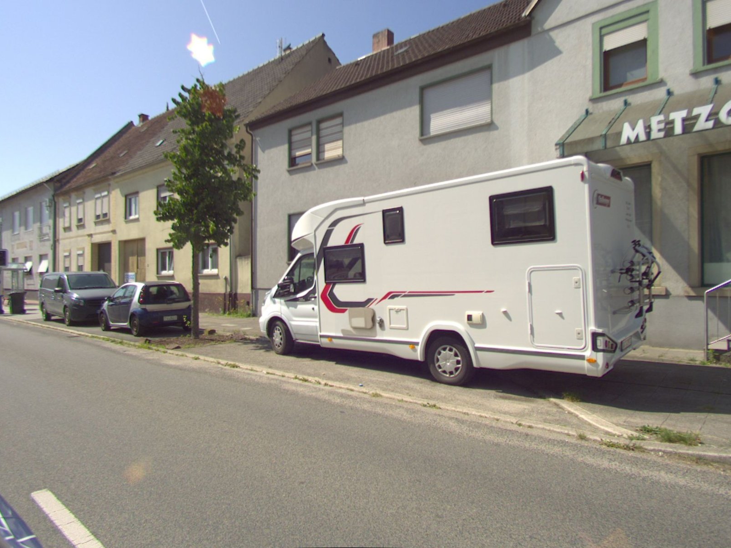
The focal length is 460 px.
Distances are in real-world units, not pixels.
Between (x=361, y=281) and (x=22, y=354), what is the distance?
7600 millimetres

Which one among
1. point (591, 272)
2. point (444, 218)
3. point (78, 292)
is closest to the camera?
point (591, 272)

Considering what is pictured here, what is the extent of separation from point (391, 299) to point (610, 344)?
9.82 ft

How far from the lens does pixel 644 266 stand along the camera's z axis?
545 cm

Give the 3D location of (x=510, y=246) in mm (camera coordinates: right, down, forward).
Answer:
(1797, -328, 5721)

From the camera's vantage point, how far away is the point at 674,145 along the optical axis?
28.8ft

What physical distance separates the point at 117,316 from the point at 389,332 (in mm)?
9644

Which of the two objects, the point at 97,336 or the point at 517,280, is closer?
the point at 517,280

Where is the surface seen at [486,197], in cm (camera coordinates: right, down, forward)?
(154, -95, 587)

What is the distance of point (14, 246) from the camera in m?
37.4

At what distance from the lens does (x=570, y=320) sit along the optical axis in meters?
5.29

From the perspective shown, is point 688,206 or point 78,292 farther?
point 78,292

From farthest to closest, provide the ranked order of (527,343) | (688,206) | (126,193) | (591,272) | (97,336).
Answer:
(126,193), (97,336), (688,206), (527,343), (591,272)

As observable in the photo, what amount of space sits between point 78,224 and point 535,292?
3096 centimetres

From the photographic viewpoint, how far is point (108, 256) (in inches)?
1045

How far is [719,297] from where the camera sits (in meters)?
8.25

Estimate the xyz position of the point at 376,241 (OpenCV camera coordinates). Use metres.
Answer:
(0.17, -0.49, 7.08)

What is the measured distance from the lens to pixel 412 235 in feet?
21.8

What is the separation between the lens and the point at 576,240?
5197 mm

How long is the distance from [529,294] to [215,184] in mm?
7491

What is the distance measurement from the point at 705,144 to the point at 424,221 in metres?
5.82

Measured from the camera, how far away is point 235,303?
58.0 ft

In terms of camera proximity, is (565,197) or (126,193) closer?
(565,197)
